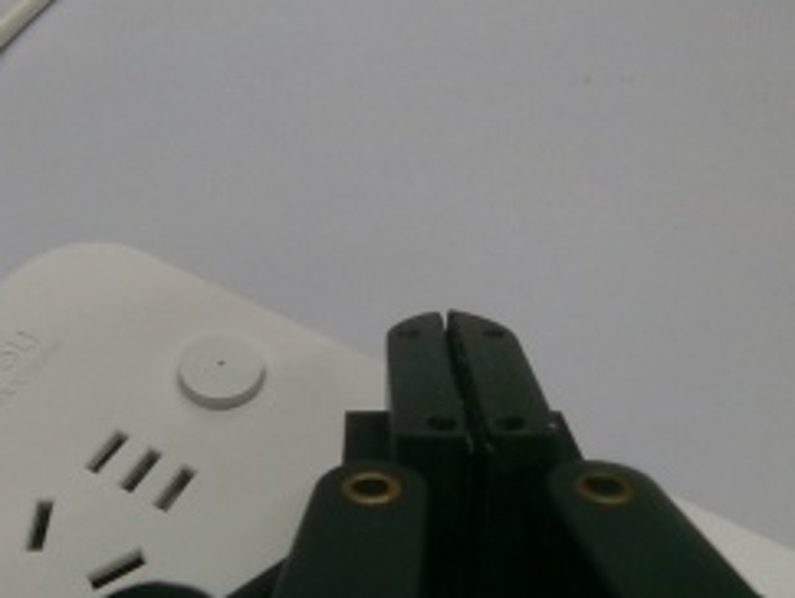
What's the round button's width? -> ~1.4 cm.
